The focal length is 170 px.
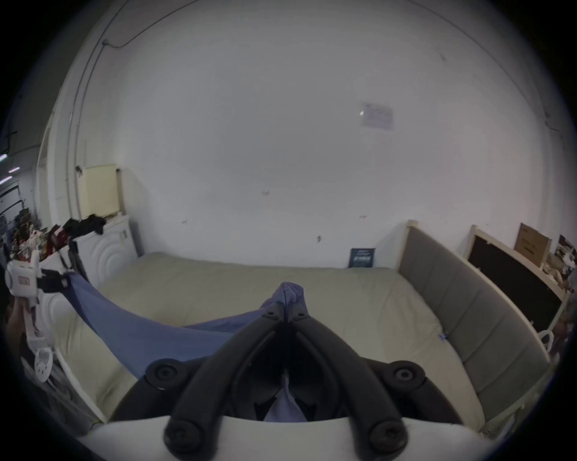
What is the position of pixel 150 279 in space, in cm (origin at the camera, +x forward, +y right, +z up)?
(82.5, -88.1, -31.0)

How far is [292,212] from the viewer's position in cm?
103.9

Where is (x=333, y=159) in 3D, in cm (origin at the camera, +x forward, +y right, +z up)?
(91.4, 25.8, 41.5)

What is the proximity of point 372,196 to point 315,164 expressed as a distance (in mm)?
402

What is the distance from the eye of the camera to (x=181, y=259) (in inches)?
43.90

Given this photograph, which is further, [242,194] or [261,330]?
[242,194]

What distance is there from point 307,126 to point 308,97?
7.56 inches

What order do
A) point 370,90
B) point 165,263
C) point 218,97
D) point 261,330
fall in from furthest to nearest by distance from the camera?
point 165,263
point 218,97
point 370,90
point 261,330

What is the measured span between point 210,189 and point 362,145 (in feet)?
3.258

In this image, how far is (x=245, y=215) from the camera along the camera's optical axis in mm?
1069

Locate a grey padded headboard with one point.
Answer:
(462, 299)

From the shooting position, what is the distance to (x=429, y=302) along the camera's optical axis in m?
0.602

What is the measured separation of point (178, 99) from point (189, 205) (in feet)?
2.694

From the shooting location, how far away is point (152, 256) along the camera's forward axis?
3.607 ft

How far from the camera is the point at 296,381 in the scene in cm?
7.8

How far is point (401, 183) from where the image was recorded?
911mm

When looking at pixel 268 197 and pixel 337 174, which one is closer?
pixel 337 174

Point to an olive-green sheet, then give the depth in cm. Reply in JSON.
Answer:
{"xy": [233, 290], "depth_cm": 84.0}

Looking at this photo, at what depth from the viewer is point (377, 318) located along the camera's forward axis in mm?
625
